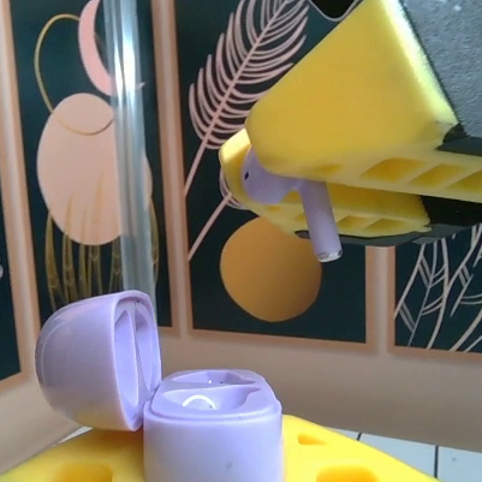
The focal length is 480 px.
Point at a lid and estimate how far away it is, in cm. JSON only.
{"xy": [97, 353], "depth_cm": 6.7}
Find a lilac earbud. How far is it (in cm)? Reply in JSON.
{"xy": [266, 186], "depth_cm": 11.2}
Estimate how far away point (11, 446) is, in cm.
66.0
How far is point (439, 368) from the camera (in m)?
0.693
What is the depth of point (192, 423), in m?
0.061
